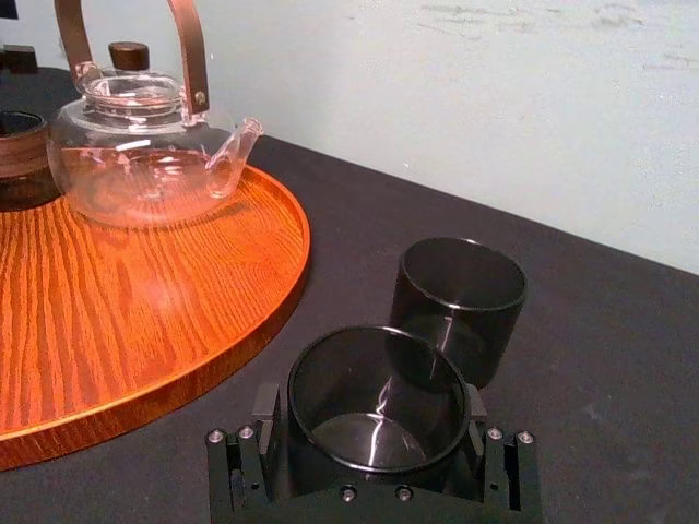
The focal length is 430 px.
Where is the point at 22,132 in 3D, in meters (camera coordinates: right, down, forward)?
(-0.246, -0.102, 0.318)

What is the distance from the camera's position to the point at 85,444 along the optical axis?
0.603ft

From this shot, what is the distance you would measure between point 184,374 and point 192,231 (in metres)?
0.159

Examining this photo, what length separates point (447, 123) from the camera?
16.46 inches

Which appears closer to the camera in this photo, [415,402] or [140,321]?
[415,402]

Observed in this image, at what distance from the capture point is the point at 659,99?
323 mm

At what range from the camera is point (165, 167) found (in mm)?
300

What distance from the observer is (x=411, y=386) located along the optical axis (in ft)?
0.612

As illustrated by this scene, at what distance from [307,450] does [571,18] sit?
0.364m

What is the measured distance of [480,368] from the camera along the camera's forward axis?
218 mm

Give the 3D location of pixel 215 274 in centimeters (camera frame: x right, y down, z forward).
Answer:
(-9.1, 0.4, 28.8)

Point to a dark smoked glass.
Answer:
(378, 404)

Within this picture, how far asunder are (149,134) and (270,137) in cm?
25.5

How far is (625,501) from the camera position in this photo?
0.183 m

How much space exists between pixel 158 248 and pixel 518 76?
0.325 meters

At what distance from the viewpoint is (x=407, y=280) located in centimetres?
20.9

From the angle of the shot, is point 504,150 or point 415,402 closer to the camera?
point 415,402

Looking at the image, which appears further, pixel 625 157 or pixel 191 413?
pixel 625 157
